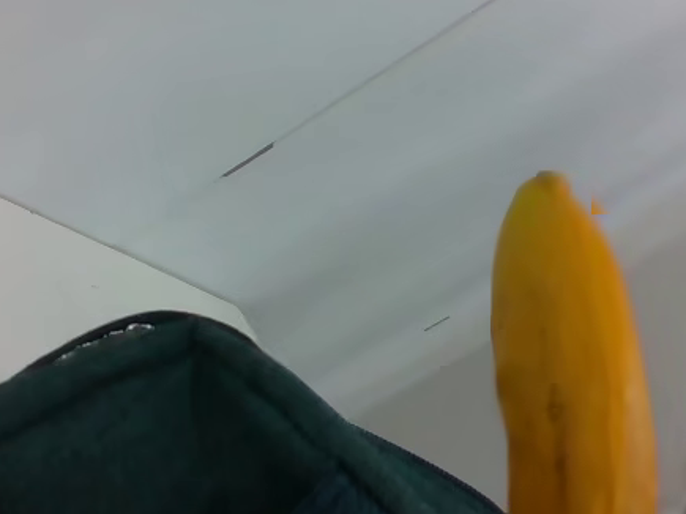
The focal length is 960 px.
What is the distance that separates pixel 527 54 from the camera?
29.25 inches

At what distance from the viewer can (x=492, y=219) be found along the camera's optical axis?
1.059m

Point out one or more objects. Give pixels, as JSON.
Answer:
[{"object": "banana", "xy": [582, 434]}]

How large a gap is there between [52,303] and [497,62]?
37.2 centimetres

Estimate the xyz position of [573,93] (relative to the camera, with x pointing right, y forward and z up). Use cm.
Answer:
(19.7, 85.1, 14.0)

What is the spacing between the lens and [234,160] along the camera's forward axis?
2.216 feet

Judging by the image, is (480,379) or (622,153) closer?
(622,153)

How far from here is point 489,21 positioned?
0.673 metres

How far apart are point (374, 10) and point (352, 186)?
0.233m

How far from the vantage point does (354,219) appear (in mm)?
880

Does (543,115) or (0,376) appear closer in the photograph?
(0,376)

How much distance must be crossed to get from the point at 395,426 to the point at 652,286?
47.2 cm

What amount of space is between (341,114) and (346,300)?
0.416 m

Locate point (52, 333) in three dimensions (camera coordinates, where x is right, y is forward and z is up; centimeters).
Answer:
(-17.0, 55.5, -4.5)

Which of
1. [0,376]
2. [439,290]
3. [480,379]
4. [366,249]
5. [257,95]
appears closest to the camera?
[0,376]

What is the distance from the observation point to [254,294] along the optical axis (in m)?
0.927

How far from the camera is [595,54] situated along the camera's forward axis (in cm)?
79.9

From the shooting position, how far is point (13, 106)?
20.22 inches
